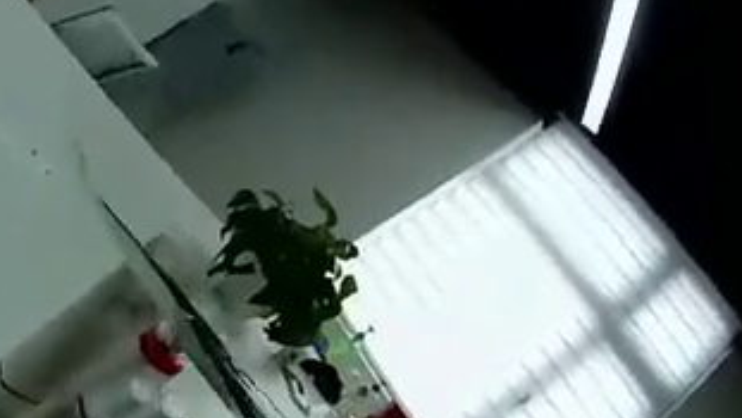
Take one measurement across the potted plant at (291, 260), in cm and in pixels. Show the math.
True size: about 36.2 cm
Opposite edges: (234, 198), (339, 312)
Size in the image = sqrt((339 - 234)^2 + (312 - 198)^2) = 155 px
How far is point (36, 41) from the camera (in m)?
0.817
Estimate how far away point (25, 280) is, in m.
0.416
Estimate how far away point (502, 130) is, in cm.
292.9
